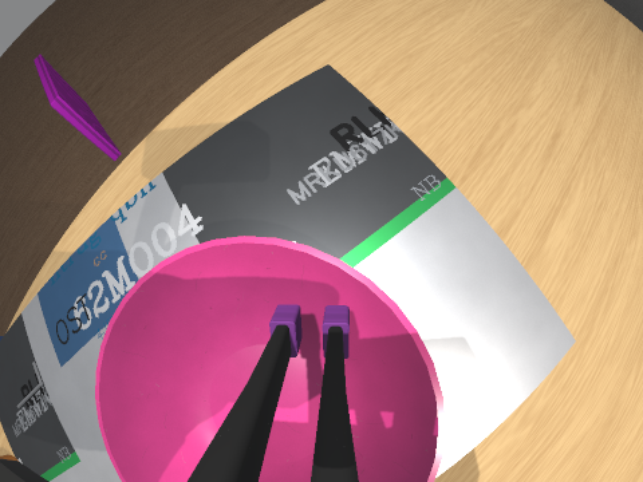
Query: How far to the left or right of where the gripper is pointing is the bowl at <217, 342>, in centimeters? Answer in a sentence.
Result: Lining my fingers up with the bowl at <217, 342> takes a sideways move of 5.8 centimeters left.
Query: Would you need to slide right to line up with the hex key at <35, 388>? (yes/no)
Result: no
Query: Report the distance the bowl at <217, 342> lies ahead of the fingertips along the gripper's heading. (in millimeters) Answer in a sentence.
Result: Along the tool axis, the bowl at <217, 342> sits beyond the tool tip by 24 millimeters.
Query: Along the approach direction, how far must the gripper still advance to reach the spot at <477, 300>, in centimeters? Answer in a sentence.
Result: Looking down the gripper's axis, the fingertips are behind the spot at <477, 300> by 4.0 centimeters.
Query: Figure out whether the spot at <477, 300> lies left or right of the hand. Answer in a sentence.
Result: To center on the spot at <477, 300>, the arm must translate right.
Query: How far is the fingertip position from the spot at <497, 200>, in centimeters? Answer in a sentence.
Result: Measured at the fingertips, my distance to the spot at <497, 200> is 13.9 centimeters.
